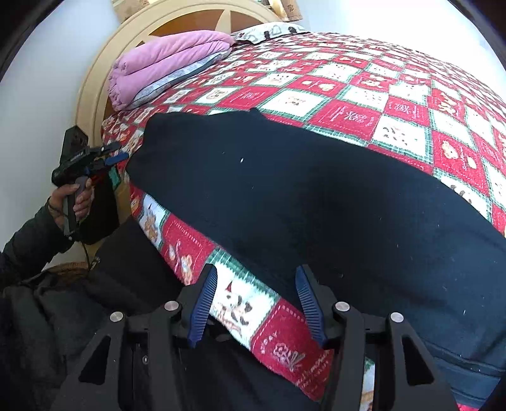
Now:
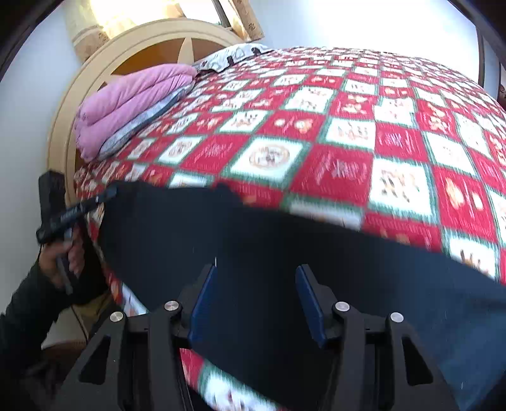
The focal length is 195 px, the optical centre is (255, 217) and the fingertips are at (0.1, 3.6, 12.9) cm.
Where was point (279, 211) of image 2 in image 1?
[299, 127]
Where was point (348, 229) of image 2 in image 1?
[354, 145]
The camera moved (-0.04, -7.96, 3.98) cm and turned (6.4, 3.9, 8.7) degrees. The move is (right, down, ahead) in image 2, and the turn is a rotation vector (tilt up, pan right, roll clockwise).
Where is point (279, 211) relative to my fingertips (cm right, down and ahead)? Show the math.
Match in image 1: (299, 127)
Lens distortion: too large to triangulate
Depth by eye ≈ 17.8 cm
Right of the camera = (x − centre x) × depth ÷ focal length = (279 − 255) × 17.8 ÷ 195 = 2.2 cm
Down from the camera = (y − centre y) × depth ÷ focal length = (211 − 217) × 17.8 ÷ 195 = -0.5 cm
From the fingertips = (right, down, depth) − fingertips = (2.2, -0.5, 17.8) − (0.1, 3.6, 12.9) = (2.1, -4.1, 4.9) cm
Between the fingers? no
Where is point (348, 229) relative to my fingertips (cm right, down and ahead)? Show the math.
Match in image 1: (354, 145)
Lens distortion: too large to triangulate
Depth by eye ≈ 14.9 cm
Right of the camera ≈ 7.8 cm
Down from the camera ≈ 1.0 cm
From the fingertips = (right, down, depth) − fingertips = (7.8, 1.0, 14.9) − (0.1, 3.6, 12.9) = (7.7, -2.6, 2.0) cm
Between the fingers? no
